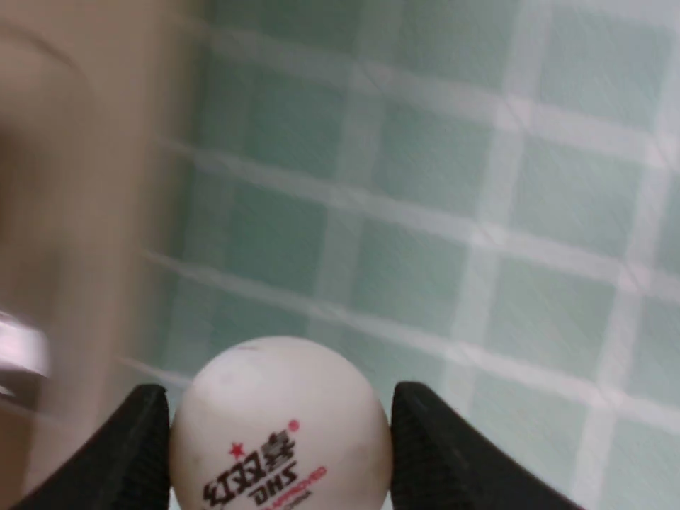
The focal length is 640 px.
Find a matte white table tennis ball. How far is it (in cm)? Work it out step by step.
Pixel: (280, 427)
Edges: (173, 423), (387, 423)
Size in the image = 387 - 173 = 214 px
True size ~ 3.7 cm
Depth = focal length * true size / size in the image = 640 * 3.7 / 214 = 11.1 cm
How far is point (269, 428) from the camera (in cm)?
10.1
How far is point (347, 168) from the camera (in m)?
0.199
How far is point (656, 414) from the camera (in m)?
0.199
